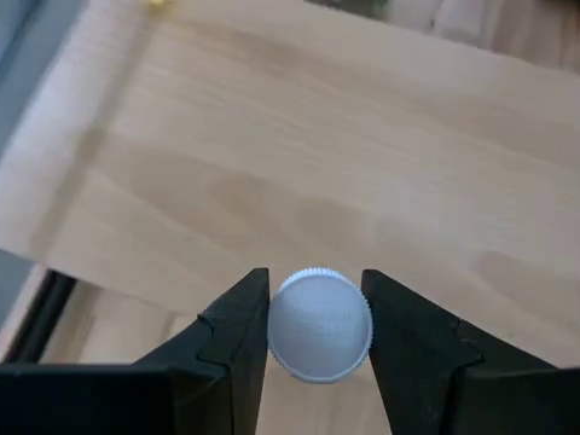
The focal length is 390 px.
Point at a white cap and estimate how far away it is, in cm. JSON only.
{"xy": [320, 318], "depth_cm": 9.3}
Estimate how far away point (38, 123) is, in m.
0.217
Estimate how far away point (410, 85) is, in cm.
21.7
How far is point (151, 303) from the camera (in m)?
0.194
